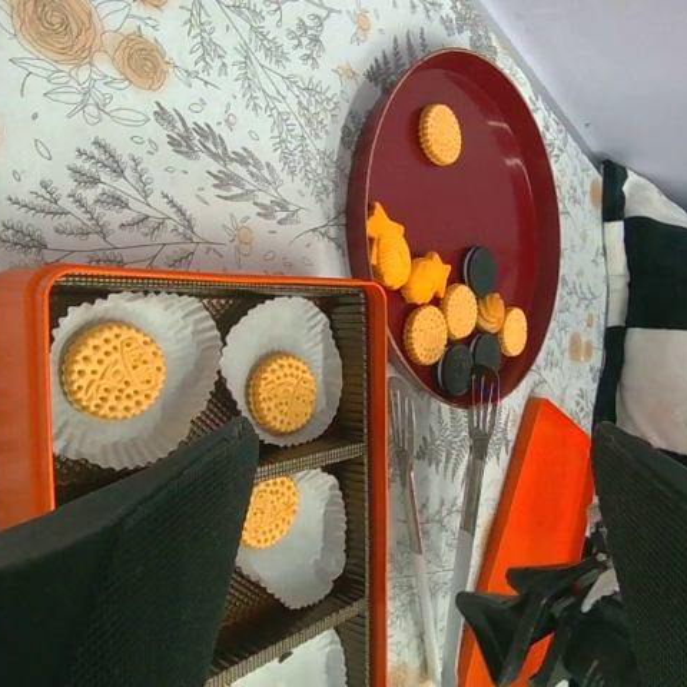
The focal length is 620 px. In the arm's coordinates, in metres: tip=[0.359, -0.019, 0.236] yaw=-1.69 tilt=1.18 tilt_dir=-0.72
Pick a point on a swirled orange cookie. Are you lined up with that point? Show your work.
Swirled orange cookie: at (112, 365)
Where the gripper would land, going straight down: (43, 387)
Gap right in the image ≈ 0.027 m
Gap up in the image ≈ 0.009 m
Image right, in the arm's axes = (cos(yaw), sin(yaw)) = (cos(-1.69), sin(-1.69)) = (-0.119, -0.993)
Image up, in the arm's axes = (-sin(yaw), cos(yaw)) = (0.993, -0.119)
Move = gap right × image right + gap up × image up = 0.027 × (-0.119, -0.993) + 0.009 × (0.993, -0.119) = (0.006, -0.028) m
New position = tip + move = (0.359, -0.019) + (0.006, -0.028) = (0.365, -0.047) m
Distance to move = √(0.006² + (-0.028)²) = 0.029 m
Lined up (within 0.02 m)? 0.029 ≥ 0.02, so no
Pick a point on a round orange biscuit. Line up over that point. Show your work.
Round orange biscuit: at (276, 493)
Where the gripper would land, going straight down: (43, 387)
Gap right in the image ≈ 0.127 m
Gap up in the image ≈ -0.070 m
Image right, in the arm's axes = (cos(yaw), sin(yaw)) = (cos(-1.69), sin(-1.69)) = (-0.119, -0.993)
Image up, in the arm's axes = (-sin(yaw), cos(yaw)) = (0.993, -0.119)
Move = gap right × image right + gap up × image up = 0.127 × (-0.119, -0.993) + (-0.070) × (0.993, -0.119) = (-0.085, -0.118) m
New position = tip + move = (0.359, -0.019) + (-0.085, -0.118) = (0.274, -0.137) m
Distance to move = √((-0.085)² + (-0.118)²) = 0.145 m
Lined up to begin with (within 0.02 m)? 0.145 ≥ 0.02, so no
